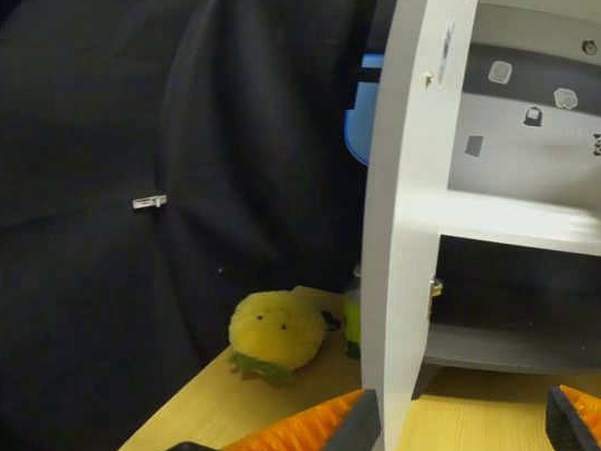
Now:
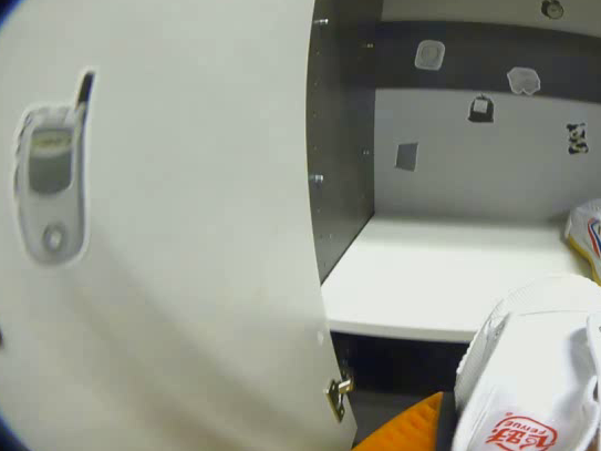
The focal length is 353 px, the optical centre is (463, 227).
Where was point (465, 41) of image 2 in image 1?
[525, 65]
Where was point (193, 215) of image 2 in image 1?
[443, 108]
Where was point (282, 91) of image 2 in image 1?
[459, 70]
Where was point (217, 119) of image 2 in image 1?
[453, 70]
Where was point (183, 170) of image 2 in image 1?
[447, 85]
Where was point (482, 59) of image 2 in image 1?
[536, 79]
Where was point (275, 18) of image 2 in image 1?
[465, 29]
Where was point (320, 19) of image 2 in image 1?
hidden
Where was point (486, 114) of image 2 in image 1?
[536, 120]
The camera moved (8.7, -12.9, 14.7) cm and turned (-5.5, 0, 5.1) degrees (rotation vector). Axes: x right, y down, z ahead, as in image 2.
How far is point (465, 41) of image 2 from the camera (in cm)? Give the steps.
Match in image 1: (525, 65)
Lens distortion: too large to triangulate
Estimated depth ≈ 44.8 cm
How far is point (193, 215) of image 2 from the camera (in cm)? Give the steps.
Match in image 1: (443, 108)
Lens distortion: too large to triangulate
Estimated depth ≈ 11.7 cm
